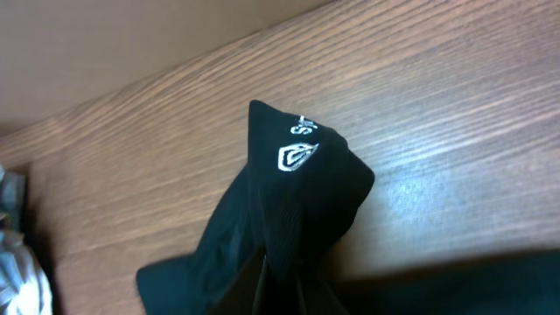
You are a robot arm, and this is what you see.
Q: What depth would a depth sensor at the camera report for the point at column 380, row 245?
A: I'd say 216 mm.
Q: From where the camera is, is the point at column 103, row 265 the more distant one compared to the point at column 247, row 247? Write 1 for yes and 0 for no.
A: 1
Q: The point at column 61, row 286 — depth?
A: Looks like 294 mm.
Q: Does the point at column 378, row 222 sit beyond the 310 mm mark from the camera? Write 1 for yes and 0 for no.
A: 0
Q: Which is the closer of the two, the point at column 346, row 94 or the point at column 44, row 215?
A: It's the point at column 346, row 94.
